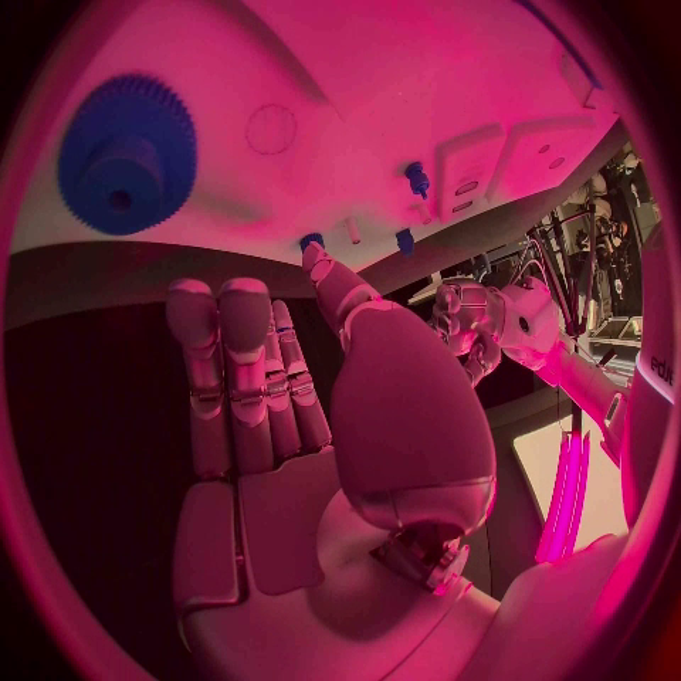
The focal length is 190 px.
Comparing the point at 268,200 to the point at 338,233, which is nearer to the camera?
the point at 268,200

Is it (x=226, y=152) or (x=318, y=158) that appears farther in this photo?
(x=318, y=158)

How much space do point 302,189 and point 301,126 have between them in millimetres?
40

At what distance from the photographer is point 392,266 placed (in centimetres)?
35.6

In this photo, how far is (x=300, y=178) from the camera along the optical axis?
0.314ft

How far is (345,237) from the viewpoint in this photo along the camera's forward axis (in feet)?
0.614

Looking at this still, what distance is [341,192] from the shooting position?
12.0cm

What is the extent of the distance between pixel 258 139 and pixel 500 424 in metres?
3.074

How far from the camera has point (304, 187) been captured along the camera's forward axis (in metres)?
0.105

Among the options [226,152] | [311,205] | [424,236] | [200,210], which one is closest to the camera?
[226,152]

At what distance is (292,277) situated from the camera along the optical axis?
256 mm

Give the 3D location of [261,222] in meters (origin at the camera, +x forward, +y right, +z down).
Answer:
(0.119, -0.052, -0.067)

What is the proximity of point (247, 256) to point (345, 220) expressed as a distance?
3.67 inches

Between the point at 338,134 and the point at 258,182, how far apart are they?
4.7 centimetres

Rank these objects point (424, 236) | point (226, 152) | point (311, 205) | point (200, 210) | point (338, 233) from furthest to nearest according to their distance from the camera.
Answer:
1. point (424, 236)
2. point (338, 233)
3. point (311, 205)
4. point (200, 210)
5. point (226, 152)

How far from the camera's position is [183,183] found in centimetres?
6.3

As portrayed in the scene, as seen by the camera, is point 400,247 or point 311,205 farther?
point 400,247

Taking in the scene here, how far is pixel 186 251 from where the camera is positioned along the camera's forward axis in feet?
0.365

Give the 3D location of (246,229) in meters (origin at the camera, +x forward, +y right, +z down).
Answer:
(0.119, -0.063, -0.064)

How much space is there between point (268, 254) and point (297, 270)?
0.255 feet

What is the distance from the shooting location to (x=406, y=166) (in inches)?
4.25

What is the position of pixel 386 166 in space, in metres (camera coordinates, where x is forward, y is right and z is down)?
(0.105, 0.034, -0.093)
